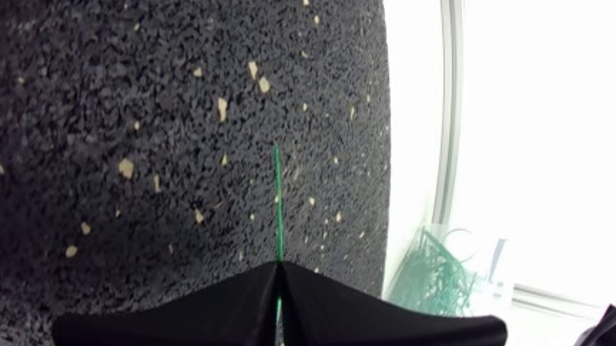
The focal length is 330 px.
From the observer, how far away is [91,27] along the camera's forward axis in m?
0.061

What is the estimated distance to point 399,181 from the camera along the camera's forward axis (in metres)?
0.361

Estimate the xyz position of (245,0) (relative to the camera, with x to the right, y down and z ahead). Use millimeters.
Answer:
(-21, -62, 103)

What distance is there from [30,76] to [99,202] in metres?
0.038

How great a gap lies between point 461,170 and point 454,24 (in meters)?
0.302

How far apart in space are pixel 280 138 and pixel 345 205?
8.8cm

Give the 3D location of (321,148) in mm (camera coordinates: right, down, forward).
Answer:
(7, -12, 166)

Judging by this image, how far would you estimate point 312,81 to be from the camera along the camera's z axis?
149 millimetres

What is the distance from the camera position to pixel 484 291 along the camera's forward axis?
0.379 metres

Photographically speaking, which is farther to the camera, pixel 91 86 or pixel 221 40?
pixel 221 40

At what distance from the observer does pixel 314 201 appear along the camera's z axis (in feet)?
0.560

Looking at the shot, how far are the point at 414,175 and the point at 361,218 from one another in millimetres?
217

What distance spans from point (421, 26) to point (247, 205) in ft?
1.139

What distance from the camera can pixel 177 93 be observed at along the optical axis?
0.088m

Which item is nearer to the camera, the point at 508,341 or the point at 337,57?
the point at 337,57

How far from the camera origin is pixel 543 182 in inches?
21.10

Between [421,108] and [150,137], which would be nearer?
[150,137]

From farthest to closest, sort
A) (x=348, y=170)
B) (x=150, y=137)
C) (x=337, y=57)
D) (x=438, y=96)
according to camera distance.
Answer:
(x=438, y=96) → (x=348, y=170) → (x=337, y=57) → (x=150, y=137)

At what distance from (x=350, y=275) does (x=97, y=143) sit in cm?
21.4

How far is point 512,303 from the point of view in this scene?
64.6 centimetres

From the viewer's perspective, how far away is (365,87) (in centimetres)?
20.1

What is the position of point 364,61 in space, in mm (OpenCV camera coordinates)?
(36, -70, 195)

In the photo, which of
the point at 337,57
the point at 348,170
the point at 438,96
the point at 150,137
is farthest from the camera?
the point at 438,96
